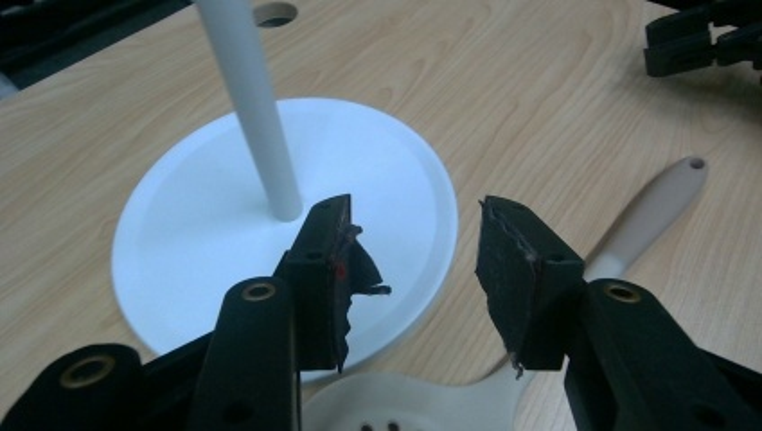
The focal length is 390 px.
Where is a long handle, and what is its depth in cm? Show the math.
Location: (667, 193)
Edge pixels: (630, 205), (658, 233)
Span in pixels = √((658 - 630)² + (233 - 205)²) = 40 px
Actual span ≈ 2.3 cm
Distance = focal length · actual span / span in pixels = 390 · 2.3 / 40 = 22.4 cm
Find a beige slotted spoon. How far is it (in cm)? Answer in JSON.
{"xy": [374, 401], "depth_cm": 18.3}
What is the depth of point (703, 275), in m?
0.23
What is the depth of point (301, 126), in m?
0.28
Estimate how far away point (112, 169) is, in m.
0.28
